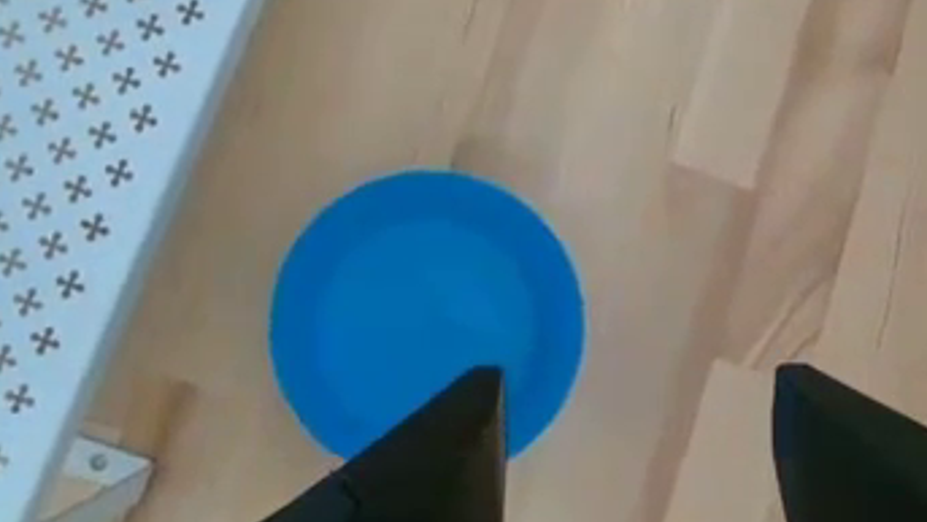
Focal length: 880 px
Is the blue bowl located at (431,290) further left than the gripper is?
Yes.

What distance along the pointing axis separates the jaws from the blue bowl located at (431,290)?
25.4 cm.

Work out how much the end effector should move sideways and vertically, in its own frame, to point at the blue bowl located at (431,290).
Left by 7.0 cm, down by 8.6 cm.

